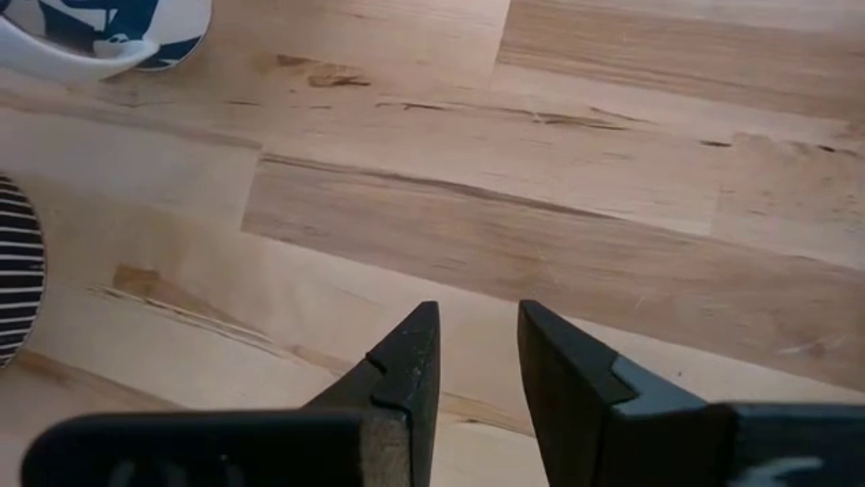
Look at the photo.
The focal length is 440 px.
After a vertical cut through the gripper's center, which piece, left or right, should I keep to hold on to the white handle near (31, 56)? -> left
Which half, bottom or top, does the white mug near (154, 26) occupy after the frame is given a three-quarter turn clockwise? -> bottom
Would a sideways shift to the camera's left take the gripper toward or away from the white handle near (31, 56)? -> toward
